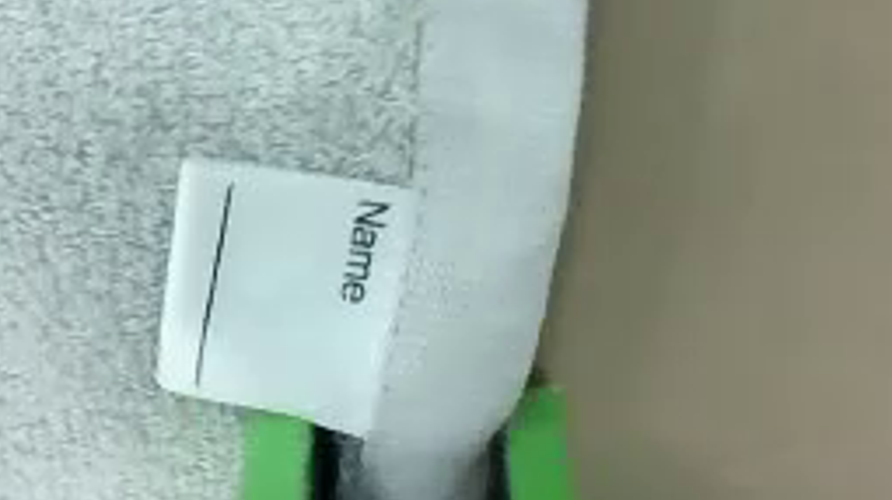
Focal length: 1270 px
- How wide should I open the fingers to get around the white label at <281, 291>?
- I'd put it at 2.6 cm.
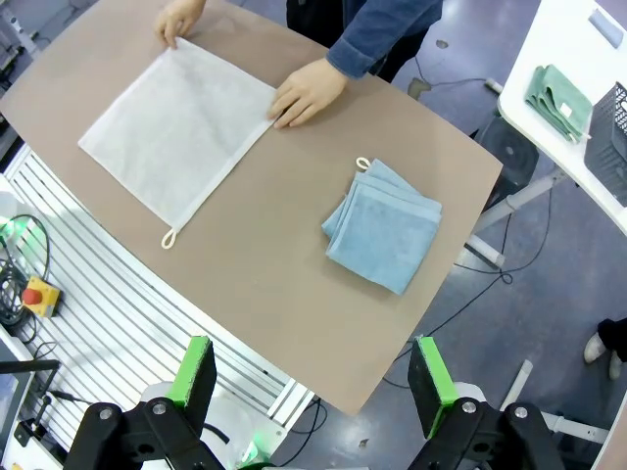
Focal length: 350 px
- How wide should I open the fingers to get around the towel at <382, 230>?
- I'd put it at 17.5 cm.
